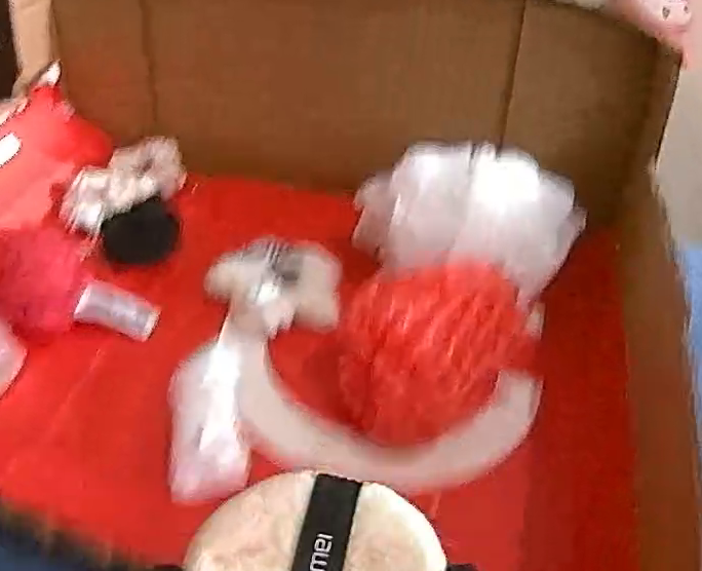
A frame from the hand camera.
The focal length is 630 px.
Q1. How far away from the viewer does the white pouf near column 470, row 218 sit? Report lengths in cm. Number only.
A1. 25.9

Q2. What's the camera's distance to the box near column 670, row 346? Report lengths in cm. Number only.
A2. 18.2

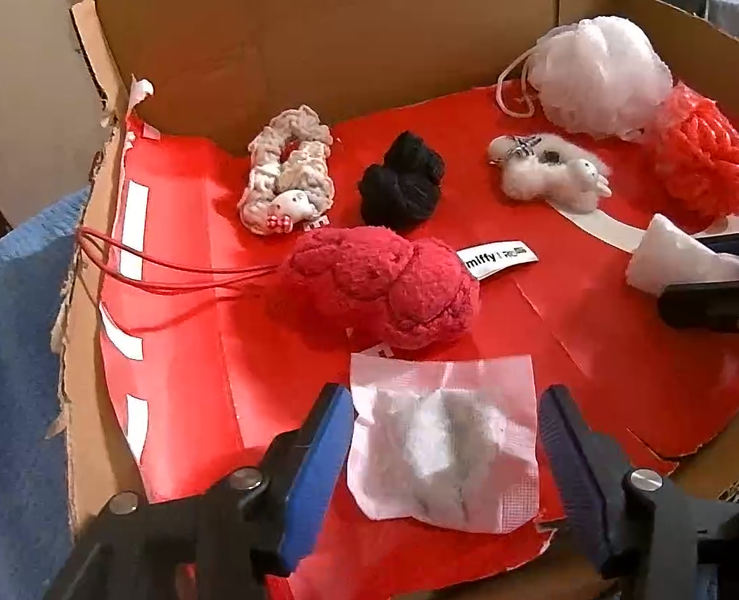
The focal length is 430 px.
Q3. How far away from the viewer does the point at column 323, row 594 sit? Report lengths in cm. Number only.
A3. 10.1

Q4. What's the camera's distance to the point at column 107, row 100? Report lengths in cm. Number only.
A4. 16.4

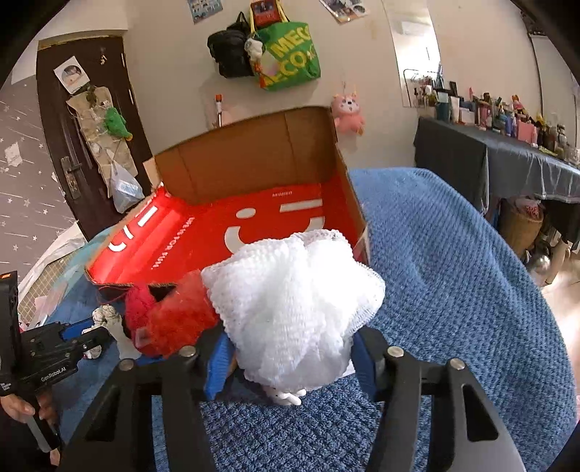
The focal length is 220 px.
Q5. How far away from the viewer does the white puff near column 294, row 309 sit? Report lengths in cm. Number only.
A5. 8.9

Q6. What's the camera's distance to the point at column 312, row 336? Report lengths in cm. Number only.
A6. 8.7

